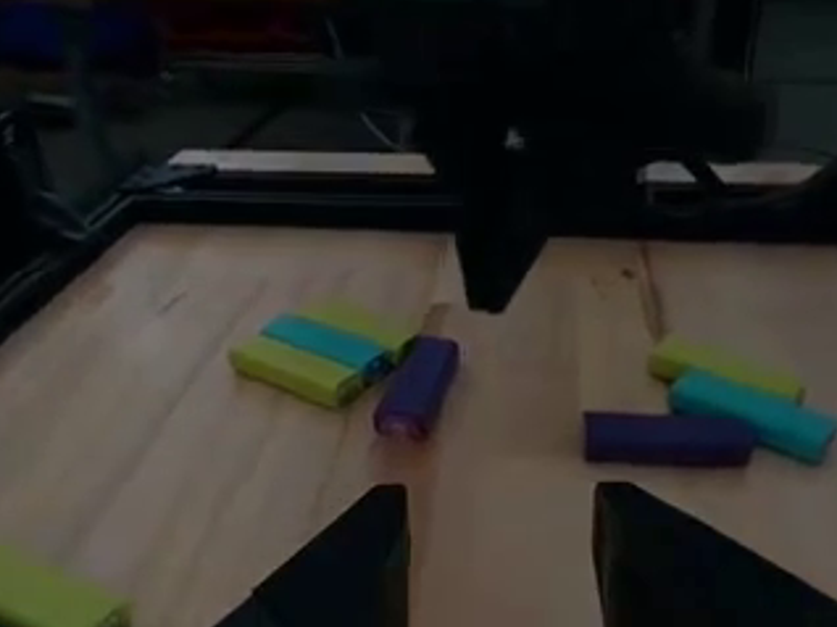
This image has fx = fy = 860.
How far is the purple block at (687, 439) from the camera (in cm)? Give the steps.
Actual size ~ 7.7 cm
Opposite edges: (585, 439), (756, 439)
Size in pixels = 756 - 585 = 171 px
Distance = focal length * actual size / size in pixels = 860 * 7.7 / 171 = 38.7 cm
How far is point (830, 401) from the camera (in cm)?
43.7
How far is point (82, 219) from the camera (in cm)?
61.4
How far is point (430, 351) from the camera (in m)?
0.461
